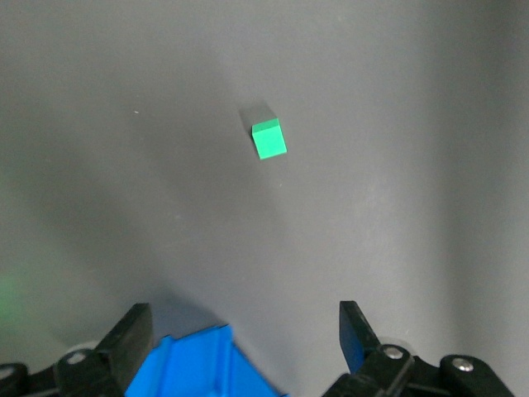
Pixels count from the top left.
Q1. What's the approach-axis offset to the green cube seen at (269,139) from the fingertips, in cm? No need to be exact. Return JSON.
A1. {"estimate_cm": 24}

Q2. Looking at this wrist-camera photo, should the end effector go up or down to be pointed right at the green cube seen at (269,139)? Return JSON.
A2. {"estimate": "up"}

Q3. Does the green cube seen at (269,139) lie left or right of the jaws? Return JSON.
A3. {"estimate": "right"}

